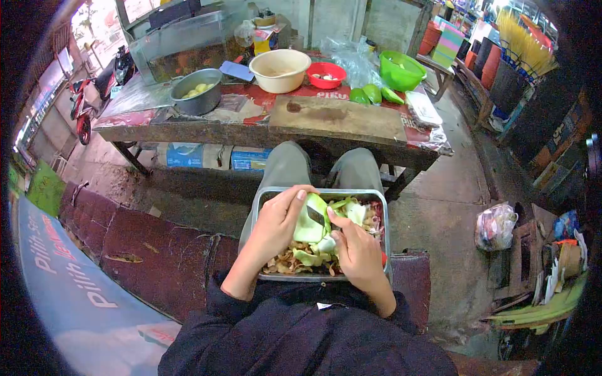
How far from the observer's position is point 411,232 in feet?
3.537

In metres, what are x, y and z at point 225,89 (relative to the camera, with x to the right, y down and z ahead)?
(-0.319, -0.376, 0.655)

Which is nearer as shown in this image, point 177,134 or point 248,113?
point 248,113

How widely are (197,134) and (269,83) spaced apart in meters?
0.349

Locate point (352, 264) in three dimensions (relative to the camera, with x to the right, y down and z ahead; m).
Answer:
(0.076, 0.128, 0.282)

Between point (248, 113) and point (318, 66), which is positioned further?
point (318, 66)

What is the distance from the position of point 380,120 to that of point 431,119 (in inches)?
8.85

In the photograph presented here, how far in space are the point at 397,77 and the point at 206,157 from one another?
1.061 meters

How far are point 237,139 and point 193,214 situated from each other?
673 mm

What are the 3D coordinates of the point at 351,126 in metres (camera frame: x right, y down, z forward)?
(0.135, -0.167, 0.535)

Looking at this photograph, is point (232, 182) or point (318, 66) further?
point (232, 182)

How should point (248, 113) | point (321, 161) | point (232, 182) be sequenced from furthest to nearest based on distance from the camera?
point (232, 182), point (321, 161), point (248, 113)

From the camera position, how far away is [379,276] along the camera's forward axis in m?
0.293

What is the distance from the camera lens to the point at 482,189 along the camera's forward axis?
1250 mm

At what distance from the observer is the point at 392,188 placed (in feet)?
3.184

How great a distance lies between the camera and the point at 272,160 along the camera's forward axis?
0.515 m

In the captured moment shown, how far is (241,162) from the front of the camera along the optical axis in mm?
1022

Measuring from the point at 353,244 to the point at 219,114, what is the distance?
0.573 metres

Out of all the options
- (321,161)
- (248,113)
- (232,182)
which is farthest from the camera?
(232,182)

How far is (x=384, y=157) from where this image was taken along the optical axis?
72.5 centimetres

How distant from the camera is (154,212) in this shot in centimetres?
106.6

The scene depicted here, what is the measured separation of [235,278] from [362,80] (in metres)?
0.776

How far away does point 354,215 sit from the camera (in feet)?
1.420
